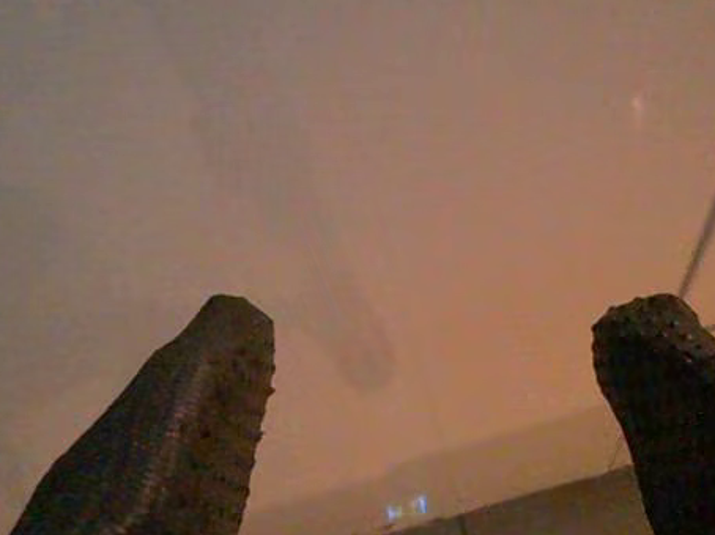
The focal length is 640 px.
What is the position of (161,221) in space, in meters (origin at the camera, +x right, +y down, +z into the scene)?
(-0.065, -0.016, 0.214)

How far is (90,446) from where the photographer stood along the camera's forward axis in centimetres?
6.8

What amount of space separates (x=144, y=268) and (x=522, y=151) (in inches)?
5.55

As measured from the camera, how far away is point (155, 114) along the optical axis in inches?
7.13

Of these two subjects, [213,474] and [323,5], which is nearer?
[213,474]

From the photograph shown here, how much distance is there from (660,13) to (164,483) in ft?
0.63

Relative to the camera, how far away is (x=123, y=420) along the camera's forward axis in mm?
70

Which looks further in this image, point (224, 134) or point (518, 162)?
point (518, 162)

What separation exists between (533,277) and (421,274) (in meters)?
0.06

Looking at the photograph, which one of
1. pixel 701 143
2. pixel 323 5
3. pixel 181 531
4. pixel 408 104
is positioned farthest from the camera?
pixel 701 143

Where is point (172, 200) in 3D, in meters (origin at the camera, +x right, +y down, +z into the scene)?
(-0.059, -0.022, 0.208)

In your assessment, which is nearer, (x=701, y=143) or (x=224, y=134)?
(x=224, y=134)

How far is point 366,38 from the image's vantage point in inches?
6.87

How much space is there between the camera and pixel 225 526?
7.6 centimetres

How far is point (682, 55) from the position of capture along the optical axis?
0.20 metres

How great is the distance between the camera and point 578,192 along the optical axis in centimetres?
24.2

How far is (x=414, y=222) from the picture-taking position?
238 millimetres

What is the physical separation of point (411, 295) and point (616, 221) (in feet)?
0.31

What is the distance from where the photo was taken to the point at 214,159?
0.648ft

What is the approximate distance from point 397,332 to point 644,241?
121 millimetres

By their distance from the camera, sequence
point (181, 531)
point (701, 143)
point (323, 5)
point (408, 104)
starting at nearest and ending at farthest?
point (181, 531) < point (323, 5) < point (408, 104) < point (701, 143)

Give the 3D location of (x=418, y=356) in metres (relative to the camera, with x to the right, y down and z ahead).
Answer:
(0.031, 0.045, 0.320)

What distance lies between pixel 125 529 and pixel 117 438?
0.01 meters
